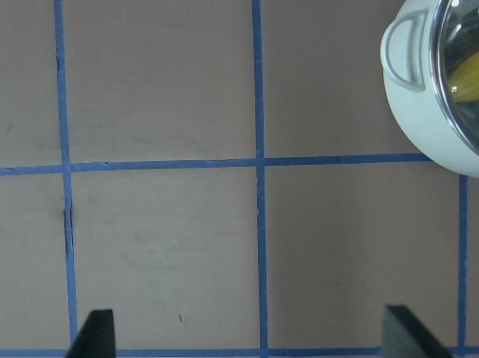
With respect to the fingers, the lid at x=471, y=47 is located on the right.
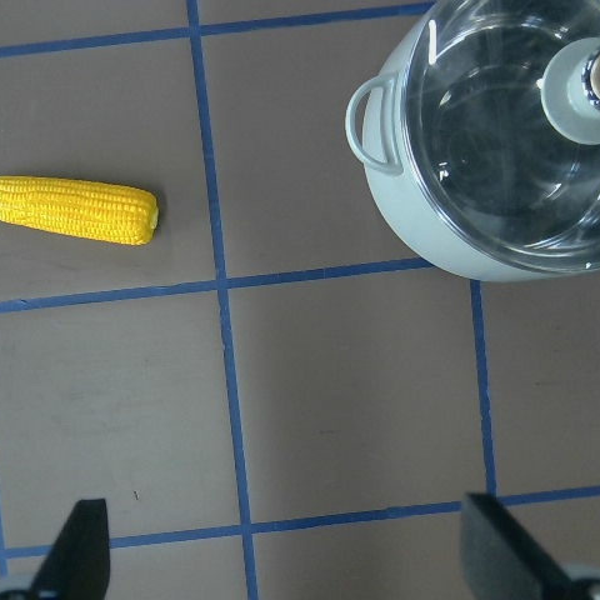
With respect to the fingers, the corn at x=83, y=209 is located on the left.
